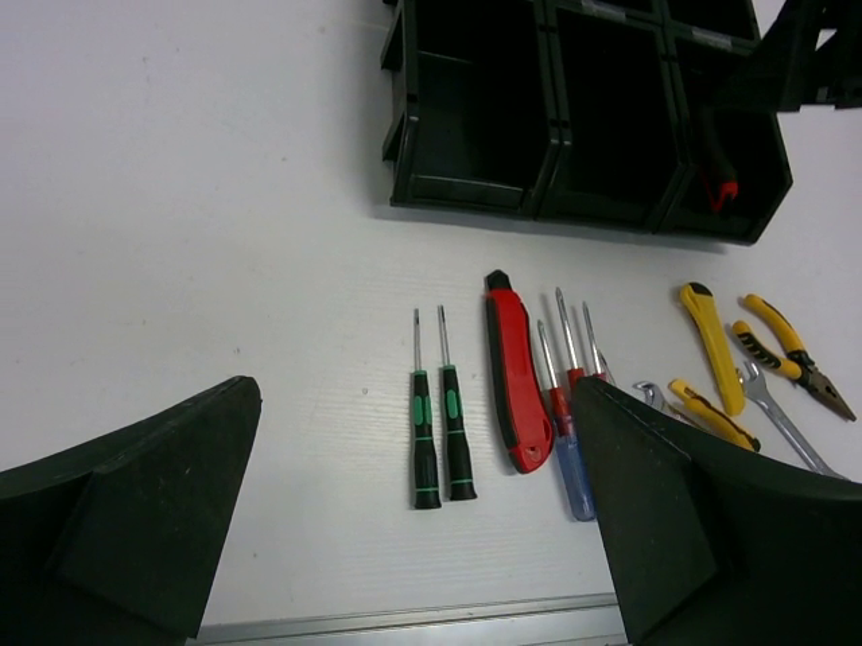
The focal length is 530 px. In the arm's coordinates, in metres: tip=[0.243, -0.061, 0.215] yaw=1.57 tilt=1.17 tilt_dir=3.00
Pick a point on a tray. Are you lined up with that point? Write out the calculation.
Tray: pixel (400, 135)
Where the gripper would land if lowered vertically: (326, 438)
Gap right in the picture: about 0.039 m
Gap up in the picture: about 0.214 m
Picture right, in the arm's axes = (cos(yaw), sin(yaw)) = (cos(1.57), sin(1.57)) = (0.001, 1.000)
Picture up, in the arm's axes = (-sin(yaw), cos(yaw)) = (-1.000, 0.001)
Move = gap right * picture right + gap up * picture up = 0.039 * (0.001, 1.000) + 0.214 * (-1.000, 0.001) = (-0.214, 0.039) m
Target = tip + move = (0.243, -0.061) + (-0.214, 0.039) = (0.029, -0.022) m
Length of the move = sqrt((-0.214)^2 + 0.039^2) = 0.218 m
Lined up (within 0.02 m)? 0.218 >= 0.02, so no
